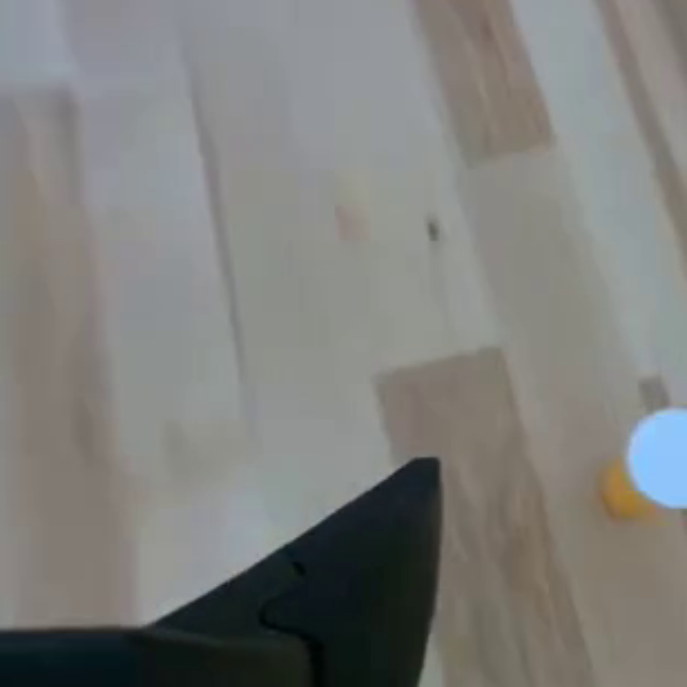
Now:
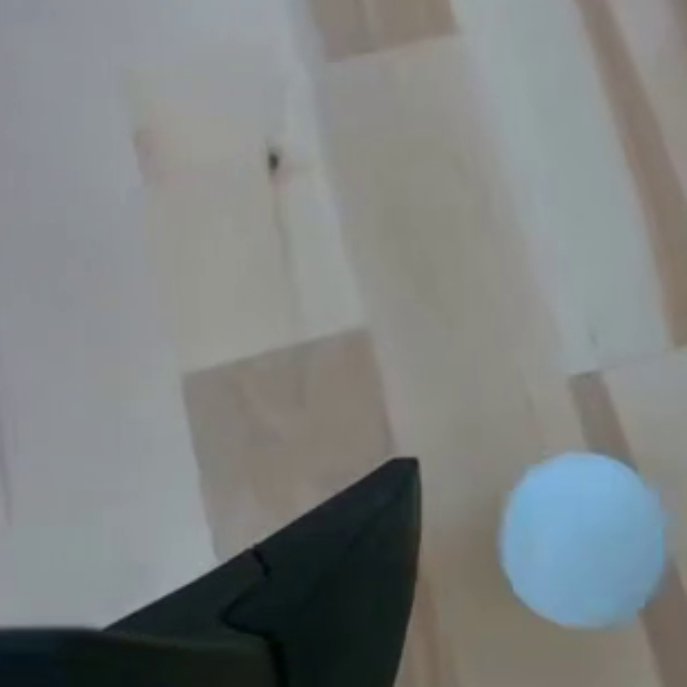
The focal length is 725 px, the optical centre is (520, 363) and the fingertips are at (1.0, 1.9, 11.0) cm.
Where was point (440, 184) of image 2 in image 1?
[547, 248]
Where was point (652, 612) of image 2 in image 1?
out of view
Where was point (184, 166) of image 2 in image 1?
[371, 233]
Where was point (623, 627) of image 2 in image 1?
[684, 558]
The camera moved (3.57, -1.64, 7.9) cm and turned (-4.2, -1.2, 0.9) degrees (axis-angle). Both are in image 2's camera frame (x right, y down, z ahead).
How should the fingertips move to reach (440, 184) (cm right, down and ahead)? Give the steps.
Match in image 1: (547, 248)
Lens distortion: small
With the camera's turn undone = (547, 248) rotated by (4.2, 1.2, -0.9) degrees = (560, 192)
Parallax in x = 560 - 440 = 120 px
Pixels from centre = 560 - 520 = 40 px
Depth = (focal length · move right - pixels from centre · move ahead) / parallax = (725 · 3.57 - 40 · 7.9) / 120 = (2588.25 - 316) / 120 = 2272.25 / 120 = 18.9 cm
Right of the camera = (x - centre x) · depth / focal length = (440 - 520) · 18.9 / 725 = -2.1 cm
Down from the camera = (y - centre y) · depth / focal length = (184 - 363) · 18.9 / 725 = -4.7 cm
From the fingertips = (right, down, depth) - fingertips = (-2.1, -4.7, 18.9) - (1.0, 1.9, 11.0) = (-3.1, -6.6, 7.9) cm
Between the fingers? no
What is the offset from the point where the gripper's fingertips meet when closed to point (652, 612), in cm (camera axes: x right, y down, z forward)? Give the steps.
Match in image 1: out of view, so can't triangulate
Depth by eye ≈ 16.7 cm
Right of the camera = (x - centre x) · depth / focal length = (652 - 520) · 16.7 / 725 = 3.0 cm
Down from the camera = (y - centre y) · depth / focal length = (612 - 363) · 16.7 / 725 = 5.7 cm
From the fingertips = (right, down, depth) - fingertips = (3.0, 5.7, 16.7) - (1.0, 1.9, 11.0) = (2.0, 3.8, 5.7) cm
Between the fingers? no
